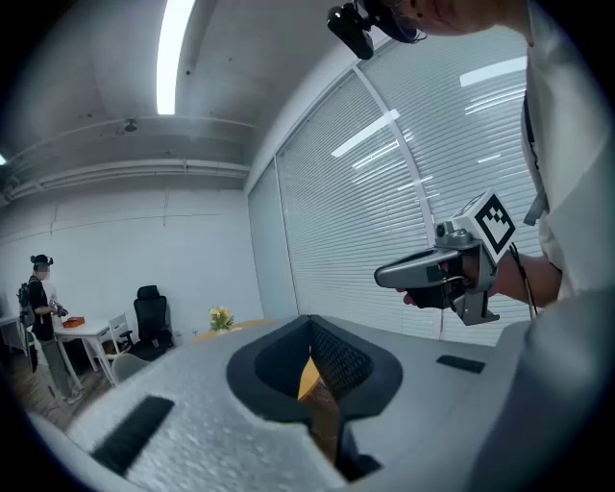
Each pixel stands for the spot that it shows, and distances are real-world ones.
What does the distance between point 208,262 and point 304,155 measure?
2062mm

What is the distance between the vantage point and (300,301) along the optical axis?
4.211 ft

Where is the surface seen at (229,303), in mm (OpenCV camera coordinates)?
(-1260, 929, 2069)

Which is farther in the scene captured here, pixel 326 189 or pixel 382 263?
pixel 326 189

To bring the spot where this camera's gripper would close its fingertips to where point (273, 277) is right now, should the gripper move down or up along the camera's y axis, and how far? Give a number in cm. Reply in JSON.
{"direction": "down", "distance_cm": 33.3}

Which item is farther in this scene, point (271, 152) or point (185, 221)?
point (185, 221)

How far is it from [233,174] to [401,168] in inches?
93.66

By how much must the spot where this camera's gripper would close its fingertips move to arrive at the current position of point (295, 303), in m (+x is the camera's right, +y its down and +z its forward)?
(-0.126, 0.500, 1.215)

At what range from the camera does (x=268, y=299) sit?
1.924 meters

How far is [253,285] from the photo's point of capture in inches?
90.55

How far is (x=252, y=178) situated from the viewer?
2.077m

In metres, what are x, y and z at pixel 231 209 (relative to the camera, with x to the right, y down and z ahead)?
(-1.360, -0.645, 2.356)

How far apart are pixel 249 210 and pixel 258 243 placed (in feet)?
2.238

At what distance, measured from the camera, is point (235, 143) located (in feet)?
7.605

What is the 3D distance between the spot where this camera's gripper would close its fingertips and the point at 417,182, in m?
0.696

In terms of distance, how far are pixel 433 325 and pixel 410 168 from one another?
711 mm

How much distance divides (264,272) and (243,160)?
7.088ft

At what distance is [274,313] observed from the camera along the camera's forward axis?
181.8 centimetres

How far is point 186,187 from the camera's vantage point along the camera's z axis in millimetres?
1949

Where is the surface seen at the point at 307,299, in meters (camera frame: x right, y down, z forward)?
(0.001, 0.461, 1.191)

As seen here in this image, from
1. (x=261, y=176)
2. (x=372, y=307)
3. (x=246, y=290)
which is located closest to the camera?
(x=372, y=307)

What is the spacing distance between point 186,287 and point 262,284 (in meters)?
1.185

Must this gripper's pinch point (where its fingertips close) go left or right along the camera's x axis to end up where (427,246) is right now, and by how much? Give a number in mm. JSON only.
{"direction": "right", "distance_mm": 496}

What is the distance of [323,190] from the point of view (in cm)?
96.1

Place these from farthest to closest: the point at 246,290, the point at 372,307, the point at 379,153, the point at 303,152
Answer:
the point at 246,290
the point at 303,152
the point at 372,307
the point at 379,153

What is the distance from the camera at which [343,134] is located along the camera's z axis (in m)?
0.770

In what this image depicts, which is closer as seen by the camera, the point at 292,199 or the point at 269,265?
the point at 292,199
